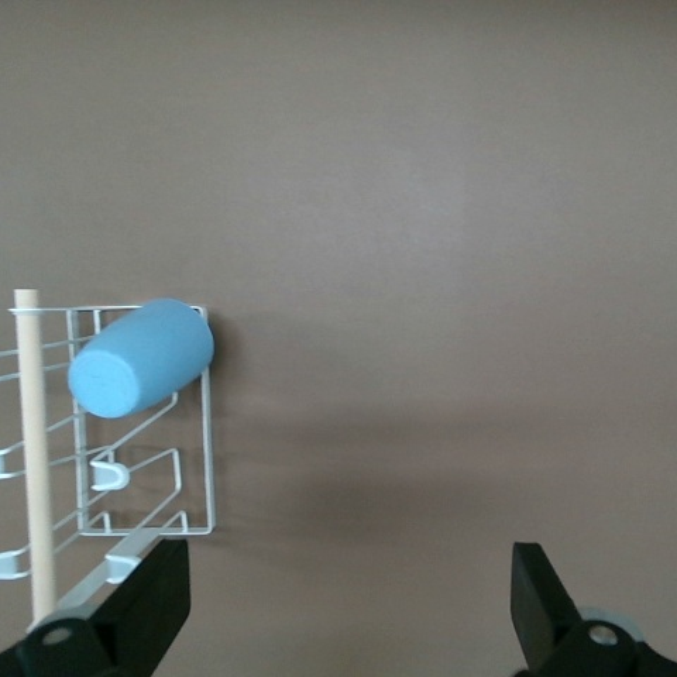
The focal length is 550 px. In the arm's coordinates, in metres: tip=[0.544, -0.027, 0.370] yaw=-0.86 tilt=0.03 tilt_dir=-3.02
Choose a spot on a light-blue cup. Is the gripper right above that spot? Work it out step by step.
Light-blue cup: at (155, 349)
Going straight down, the gripper lands at: (384, 365)
Gap right in the image ~ -0.169 m
Gap up in the image ~ 0.033 m
Image right, in the arm's axes = (cos(yaw), sin(yaw)) = (cos(-0.86), sin(-0.86)) = (0.652, -0.758)
Image up, in the arm's axes = (-sin(yaw), cos(yaw)) = (0.758, 0.652)
Move = gap right * image right + gap up * image up = -0.169 * (0.652, -0.758) + 0.033 * (0.758, 0.652) = (-0.085, 0.150) m
Goal = tip + move = (0.544, -0.027) + (-0.085, 0.150) = (0.459, 0.123) m
Length of the move = sqrt((-0.085)**2 + 0.150**2) = 0.172 m
Lined up (within 0.02 m)? 0.172 >= 0.02, so no
